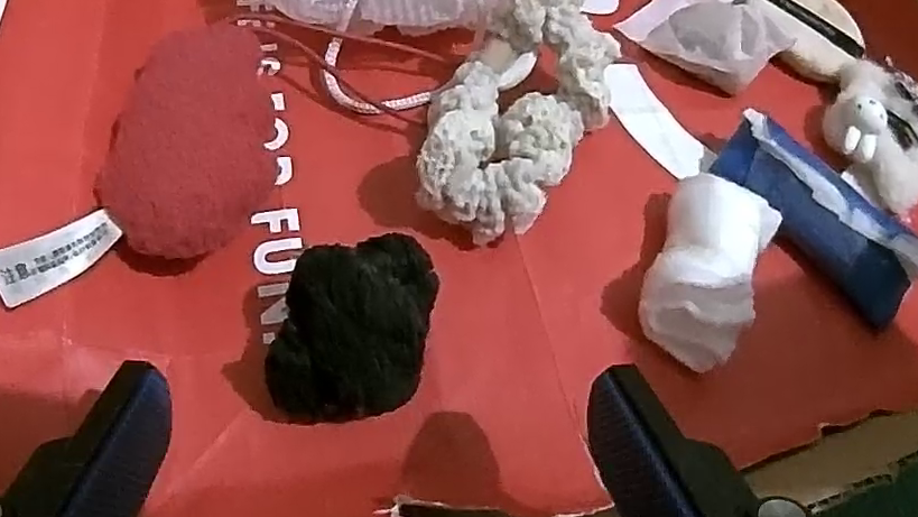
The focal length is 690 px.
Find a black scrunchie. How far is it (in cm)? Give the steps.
Position in the image: (354, 325)
Edge pixels: (285, 315), (426, 343)
Size in the image = √((426 - 285)² + (343 - 315)²) = 144 px
Actual size ≈ 2.9 cm
Distance from the camera = focal length × actual size / size in the image = 690 × 2.9 / 144 = 13.9 cm
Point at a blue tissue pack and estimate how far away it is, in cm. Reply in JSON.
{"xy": [825, 230], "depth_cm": 17.0}
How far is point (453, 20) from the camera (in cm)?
19.6
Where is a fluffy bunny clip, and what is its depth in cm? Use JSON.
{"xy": [892, 140], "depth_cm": 19.0}
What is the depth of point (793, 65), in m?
0.221
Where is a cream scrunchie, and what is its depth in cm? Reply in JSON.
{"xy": [517, 140], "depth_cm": 16.6}
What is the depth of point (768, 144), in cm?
18.1
